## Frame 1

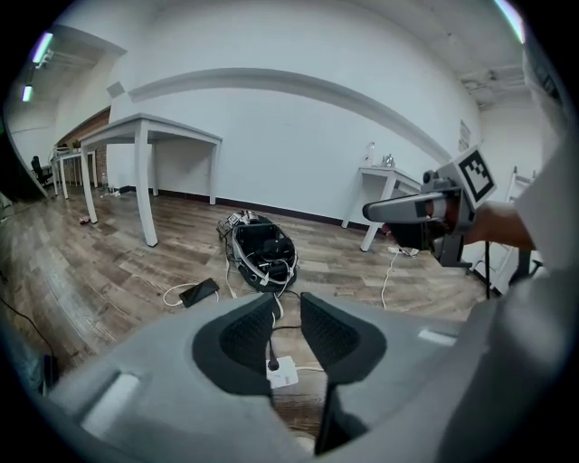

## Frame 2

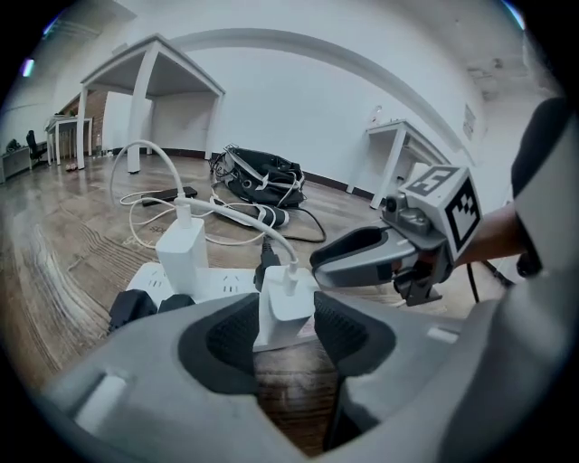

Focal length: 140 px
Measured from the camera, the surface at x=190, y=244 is 0.1 meters away.
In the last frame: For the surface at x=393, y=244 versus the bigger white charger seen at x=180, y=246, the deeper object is the surface at x=393, y=244.
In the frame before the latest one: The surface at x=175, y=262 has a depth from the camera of 0.6 meters.
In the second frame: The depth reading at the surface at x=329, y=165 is 1.4 meters.
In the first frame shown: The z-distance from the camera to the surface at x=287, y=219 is 1.5 meters.
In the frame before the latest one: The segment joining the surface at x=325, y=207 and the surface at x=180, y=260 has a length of 1.5 meters.
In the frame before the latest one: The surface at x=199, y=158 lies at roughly 1.3 meters from the camera.
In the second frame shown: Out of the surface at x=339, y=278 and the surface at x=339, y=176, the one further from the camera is the surface at x=339, y=176.
